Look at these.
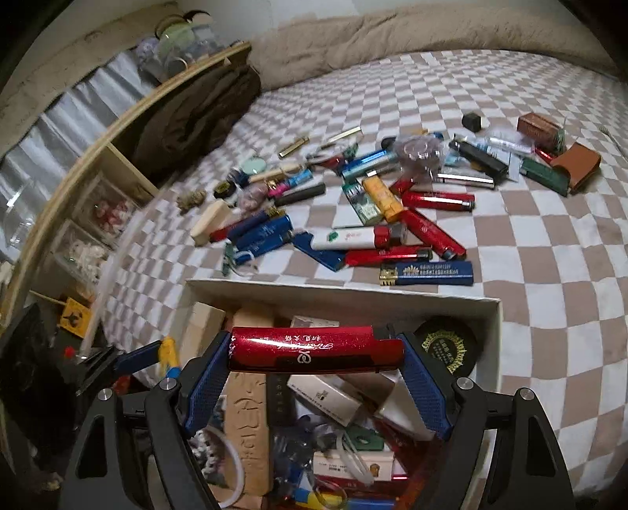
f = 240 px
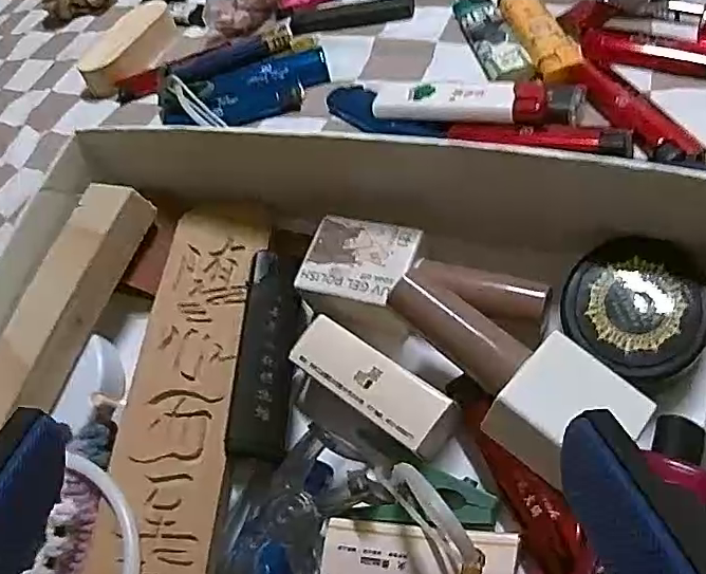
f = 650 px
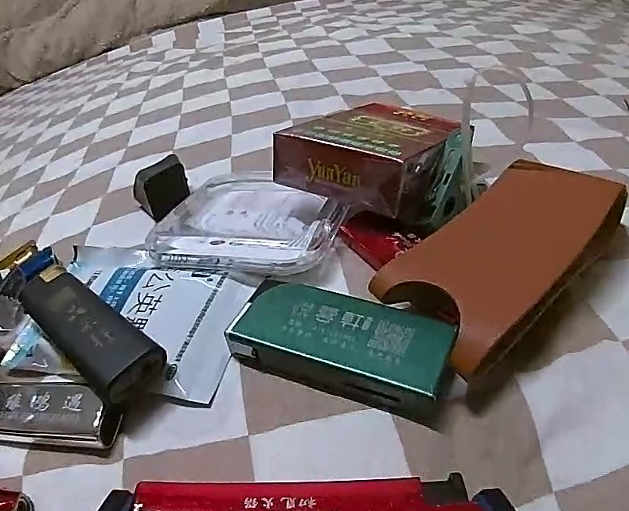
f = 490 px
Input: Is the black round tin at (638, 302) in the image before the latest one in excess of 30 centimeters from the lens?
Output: no
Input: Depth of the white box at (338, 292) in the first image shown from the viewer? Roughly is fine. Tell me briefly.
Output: Maybe 15 centimeters.
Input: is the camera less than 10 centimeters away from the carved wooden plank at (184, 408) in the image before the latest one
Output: no
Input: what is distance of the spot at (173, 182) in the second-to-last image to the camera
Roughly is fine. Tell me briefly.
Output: 27 centimeters, roughly.
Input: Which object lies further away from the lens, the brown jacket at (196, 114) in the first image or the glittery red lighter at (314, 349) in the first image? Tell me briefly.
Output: The brown jacket is farther.
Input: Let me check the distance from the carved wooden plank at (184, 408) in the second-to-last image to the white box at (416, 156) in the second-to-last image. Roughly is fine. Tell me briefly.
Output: My estimate is 11 centimeters.
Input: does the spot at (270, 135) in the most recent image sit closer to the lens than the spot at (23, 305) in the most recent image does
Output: no
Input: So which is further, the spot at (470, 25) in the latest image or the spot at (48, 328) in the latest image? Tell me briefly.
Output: Looks like the spot at (470, 25) in the latest image.
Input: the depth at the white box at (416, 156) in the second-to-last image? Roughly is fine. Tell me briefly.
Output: Depth: 21 centimeters.
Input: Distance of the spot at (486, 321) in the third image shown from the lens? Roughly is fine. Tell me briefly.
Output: Roughly 13 centimeters from the viewpoint.
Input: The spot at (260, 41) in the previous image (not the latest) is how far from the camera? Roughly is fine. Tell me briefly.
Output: Its depth is about 37 centimeters.
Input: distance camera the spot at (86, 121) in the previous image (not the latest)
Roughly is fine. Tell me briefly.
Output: It's 39 centimeters away.
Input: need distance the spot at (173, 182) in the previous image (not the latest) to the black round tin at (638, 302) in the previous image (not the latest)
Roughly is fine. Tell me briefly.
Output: Around 19 centimeters.
